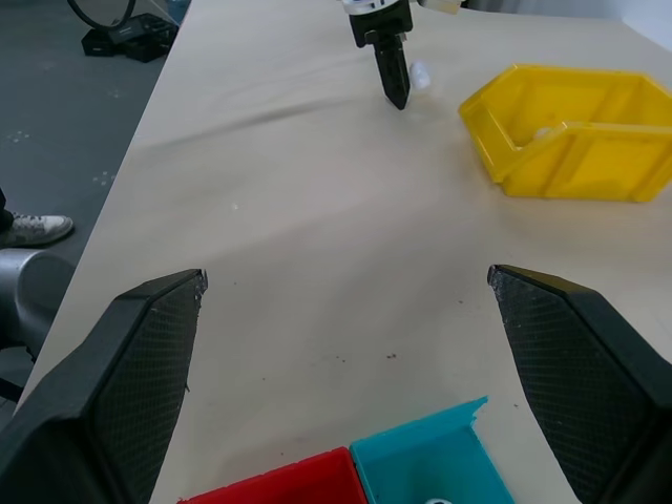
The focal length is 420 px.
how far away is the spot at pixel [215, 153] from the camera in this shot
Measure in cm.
37.3 centimetres.
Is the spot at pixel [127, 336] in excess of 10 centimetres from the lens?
No.
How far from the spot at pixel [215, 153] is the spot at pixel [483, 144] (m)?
0.241 metres.
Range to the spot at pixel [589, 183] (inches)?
13.9 inches.
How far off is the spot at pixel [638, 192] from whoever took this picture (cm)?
36.1 centimetres.
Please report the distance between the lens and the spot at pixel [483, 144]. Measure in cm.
37.3 centimetres.
